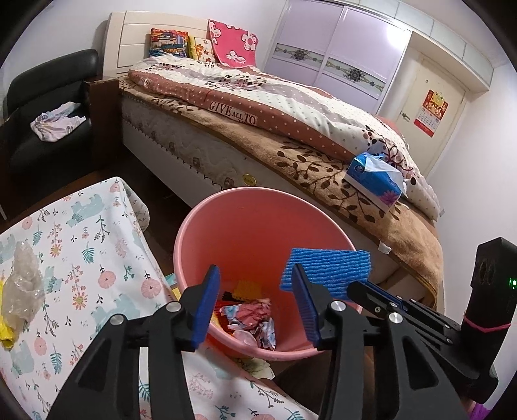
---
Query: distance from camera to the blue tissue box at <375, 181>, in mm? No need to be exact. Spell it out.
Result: three hundred seventy-five millimetres
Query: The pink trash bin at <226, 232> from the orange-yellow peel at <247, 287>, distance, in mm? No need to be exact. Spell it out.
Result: one hundred sixty-six millimetres
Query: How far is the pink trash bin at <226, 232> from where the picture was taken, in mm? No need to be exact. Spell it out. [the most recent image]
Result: two hundred eighty-seven millimetres
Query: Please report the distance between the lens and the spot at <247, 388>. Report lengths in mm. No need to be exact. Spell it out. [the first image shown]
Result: one hundred twenty-eight millimetres
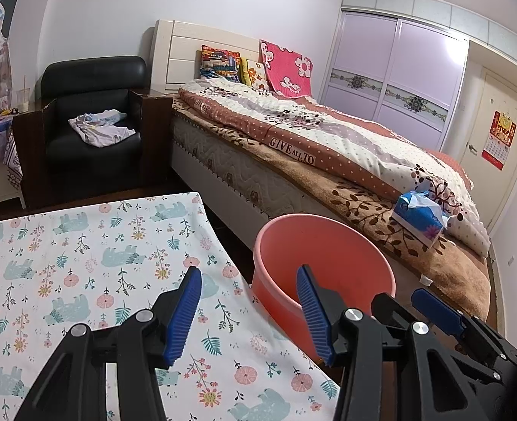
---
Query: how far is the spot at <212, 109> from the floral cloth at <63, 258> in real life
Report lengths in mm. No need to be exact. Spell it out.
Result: nine hundred fifty-two millimetres
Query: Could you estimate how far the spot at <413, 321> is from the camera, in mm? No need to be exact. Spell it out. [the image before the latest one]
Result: ninety-two millimetres
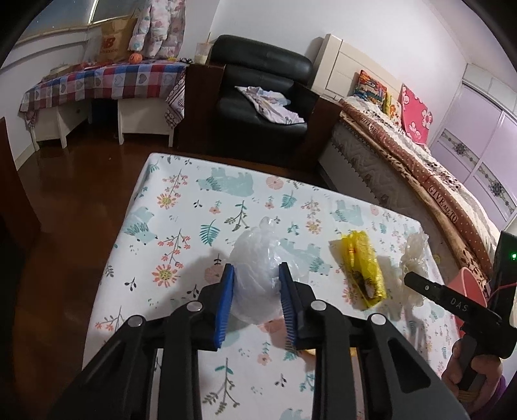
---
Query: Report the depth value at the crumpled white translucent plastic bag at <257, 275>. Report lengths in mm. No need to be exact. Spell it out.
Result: one hundred sixteen millimetres
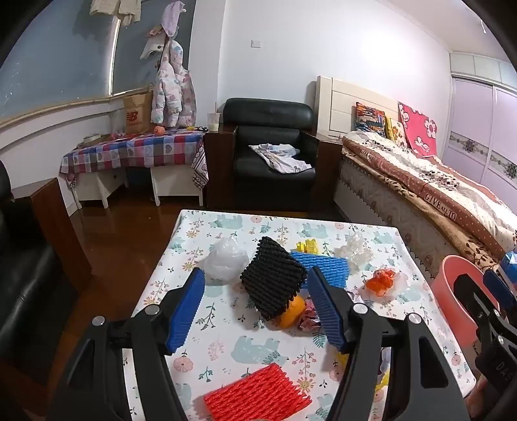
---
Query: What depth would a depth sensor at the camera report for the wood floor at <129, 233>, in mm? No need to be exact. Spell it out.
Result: one thousand one hundred twenty millimetres
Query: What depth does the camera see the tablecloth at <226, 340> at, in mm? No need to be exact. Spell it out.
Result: two hundred nine millimetres
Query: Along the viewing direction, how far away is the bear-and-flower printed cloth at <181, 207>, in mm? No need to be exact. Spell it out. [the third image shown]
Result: one hundred ninety-six millimetres
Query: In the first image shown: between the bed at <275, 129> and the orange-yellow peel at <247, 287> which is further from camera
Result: the bed
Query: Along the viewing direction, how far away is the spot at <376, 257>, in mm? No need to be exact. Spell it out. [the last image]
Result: three hundred fifty millimetres
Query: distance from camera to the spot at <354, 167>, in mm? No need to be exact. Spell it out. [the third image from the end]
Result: six hundred seventeen millimetres
